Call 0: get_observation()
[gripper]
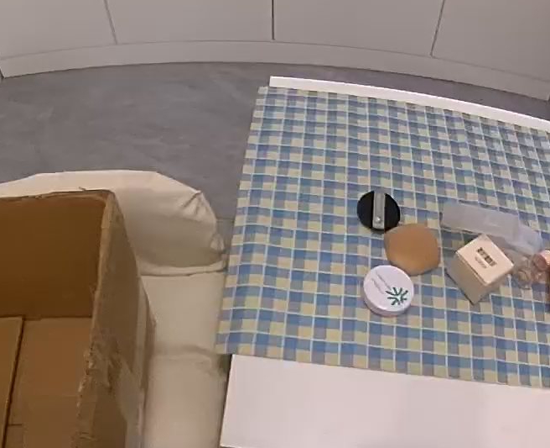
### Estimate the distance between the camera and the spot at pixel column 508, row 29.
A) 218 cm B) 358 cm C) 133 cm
C

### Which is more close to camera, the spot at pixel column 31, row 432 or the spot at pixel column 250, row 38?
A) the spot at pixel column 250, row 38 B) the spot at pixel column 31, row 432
B

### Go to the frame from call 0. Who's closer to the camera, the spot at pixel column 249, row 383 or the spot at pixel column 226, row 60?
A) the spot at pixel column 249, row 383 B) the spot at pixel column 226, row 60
A

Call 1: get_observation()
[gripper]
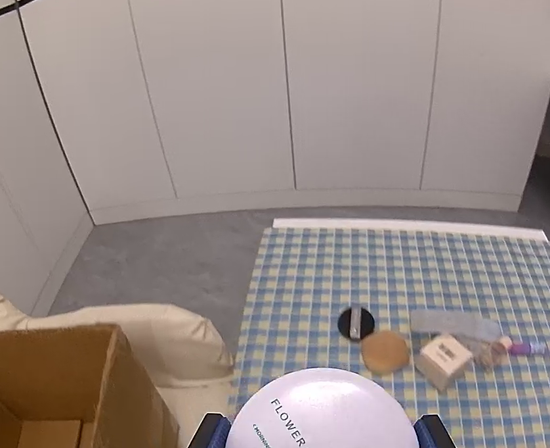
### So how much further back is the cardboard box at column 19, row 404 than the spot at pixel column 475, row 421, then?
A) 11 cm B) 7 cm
B

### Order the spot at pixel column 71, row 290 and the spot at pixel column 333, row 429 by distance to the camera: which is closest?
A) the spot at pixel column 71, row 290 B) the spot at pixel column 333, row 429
B

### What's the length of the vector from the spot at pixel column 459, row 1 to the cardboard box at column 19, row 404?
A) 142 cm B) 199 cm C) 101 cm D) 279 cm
A

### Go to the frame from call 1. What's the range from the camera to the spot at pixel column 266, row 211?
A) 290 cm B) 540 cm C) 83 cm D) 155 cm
D

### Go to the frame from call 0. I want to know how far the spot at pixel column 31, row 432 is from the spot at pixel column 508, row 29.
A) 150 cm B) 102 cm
A

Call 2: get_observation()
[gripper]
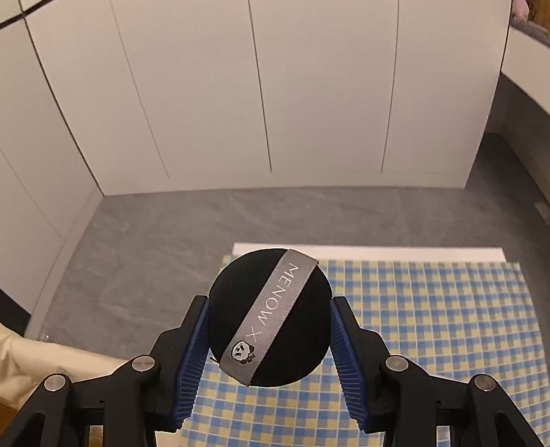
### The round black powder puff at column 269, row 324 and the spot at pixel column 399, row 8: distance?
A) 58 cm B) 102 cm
B

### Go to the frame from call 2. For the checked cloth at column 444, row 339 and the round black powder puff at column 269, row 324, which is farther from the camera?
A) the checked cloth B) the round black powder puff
A

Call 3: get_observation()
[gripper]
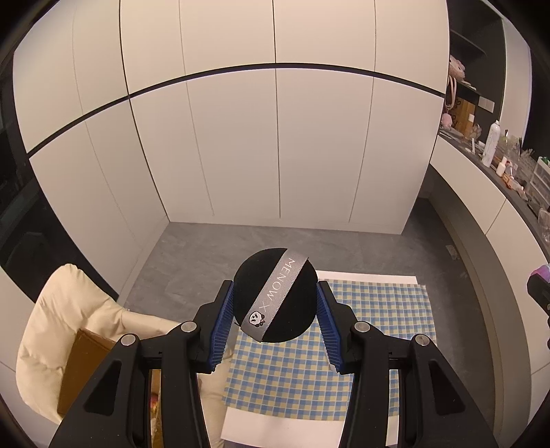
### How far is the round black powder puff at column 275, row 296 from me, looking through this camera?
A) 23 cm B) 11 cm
B

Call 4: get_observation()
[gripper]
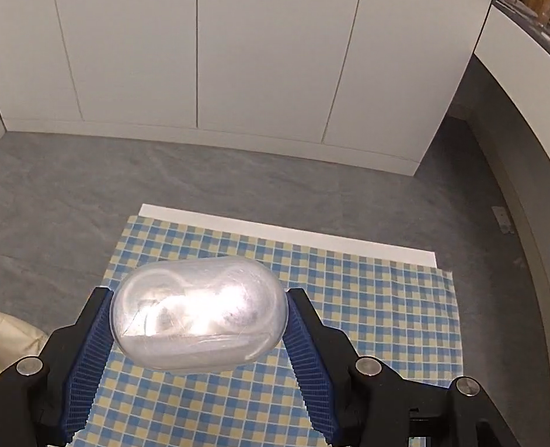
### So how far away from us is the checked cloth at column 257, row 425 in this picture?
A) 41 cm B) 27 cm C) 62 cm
A

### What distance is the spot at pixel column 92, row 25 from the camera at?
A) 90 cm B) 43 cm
A

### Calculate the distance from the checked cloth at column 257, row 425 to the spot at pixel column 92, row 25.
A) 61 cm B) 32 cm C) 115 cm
C

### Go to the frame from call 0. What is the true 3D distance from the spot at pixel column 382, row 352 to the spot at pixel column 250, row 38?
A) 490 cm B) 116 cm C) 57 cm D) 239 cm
B

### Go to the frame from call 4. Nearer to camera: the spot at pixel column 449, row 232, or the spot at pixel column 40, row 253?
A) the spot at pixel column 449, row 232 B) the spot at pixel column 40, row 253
B

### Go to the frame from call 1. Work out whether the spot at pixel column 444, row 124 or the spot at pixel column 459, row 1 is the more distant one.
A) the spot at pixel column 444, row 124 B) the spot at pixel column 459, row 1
A

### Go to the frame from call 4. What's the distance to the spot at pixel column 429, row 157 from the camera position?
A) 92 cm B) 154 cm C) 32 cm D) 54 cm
B

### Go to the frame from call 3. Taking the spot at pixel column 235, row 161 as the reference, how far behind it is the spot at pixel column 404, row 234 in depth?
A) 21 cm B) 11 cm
A

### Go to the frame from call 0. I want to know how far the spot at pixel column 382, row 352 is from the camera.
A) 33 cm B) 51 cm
B

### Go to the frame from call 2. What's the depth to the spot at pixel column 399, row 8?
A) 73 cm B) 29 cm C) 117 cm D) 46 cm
A

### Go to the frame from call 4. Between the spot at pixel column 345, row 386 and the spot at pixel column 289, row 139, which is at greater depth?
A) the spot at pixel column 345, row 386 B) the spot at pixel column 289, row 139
B

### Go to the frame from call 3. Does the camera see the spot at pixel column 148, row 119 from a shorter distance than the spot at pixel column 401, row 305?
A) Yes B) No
B

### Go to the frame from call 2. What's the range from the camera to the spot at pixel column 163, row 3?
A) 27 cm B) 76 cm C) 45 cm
B

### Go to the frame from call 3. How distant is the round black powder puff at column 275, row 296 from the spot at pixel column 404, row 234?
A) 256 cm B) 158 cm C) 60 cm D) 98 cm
B

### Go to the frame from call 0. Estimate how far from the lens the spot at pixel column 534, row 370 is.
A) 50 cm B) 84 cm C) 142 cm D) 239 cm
A

